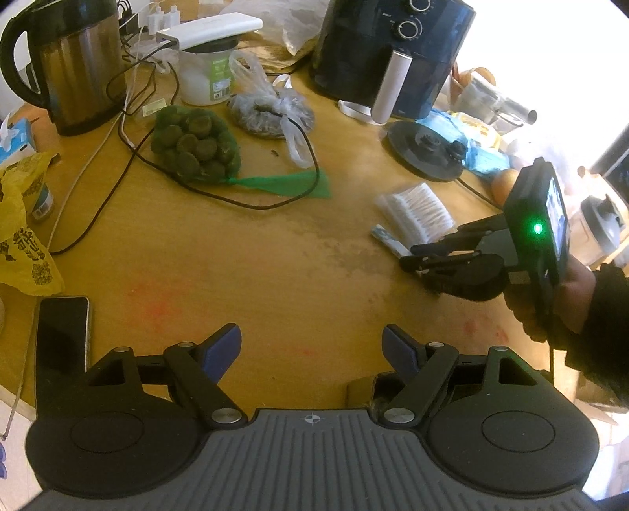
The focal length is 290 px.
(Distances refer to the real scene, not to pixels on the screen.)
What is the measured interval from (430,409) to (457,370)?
0.03m

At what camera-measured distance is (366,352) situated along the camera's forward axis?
284mm

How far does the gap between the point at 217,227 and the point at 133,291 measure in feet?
0.39

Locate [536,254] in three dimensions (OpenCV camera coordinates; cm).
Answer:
(16.4, -0.6, 16.8)

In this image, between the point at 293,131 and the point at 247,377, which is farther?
the point at 293,131

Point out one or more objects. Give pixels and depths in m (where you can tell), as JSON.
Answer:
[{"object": "kettle", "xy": [71, 67]}, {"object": "phone", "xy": [63, 334]}, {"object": "black cable", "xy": [226, 199]}, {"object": "green net bag", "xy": [193, 146]}, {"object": "air fryer", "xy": [389, 51], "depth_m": 0.375}, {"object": "bar", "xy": [387, 240], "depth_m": 0.348}]

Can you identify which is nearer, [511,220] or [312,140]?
[511,220]

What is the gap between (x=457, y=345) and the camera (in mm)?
308

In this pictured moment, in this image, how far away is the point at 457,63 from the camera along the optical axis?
0.50 meters

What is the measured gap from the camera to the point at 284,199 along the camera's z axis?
353mm

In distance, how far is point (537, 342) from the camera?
33.6 centimetres

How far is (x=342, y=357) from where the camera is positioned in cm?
27.7

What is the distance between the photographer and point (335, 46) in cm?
40.2

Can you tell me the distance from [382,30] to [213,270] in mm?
435

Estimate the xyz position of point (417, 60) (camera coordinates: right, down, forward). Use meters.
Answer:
(0.178, -0.339, 0.381)

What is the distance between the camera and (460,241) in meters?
0.28

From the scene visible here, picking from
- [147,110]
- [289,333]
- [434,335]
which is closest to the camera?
[289,333]

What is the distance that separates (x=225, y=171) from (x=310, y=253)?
0.14 meters
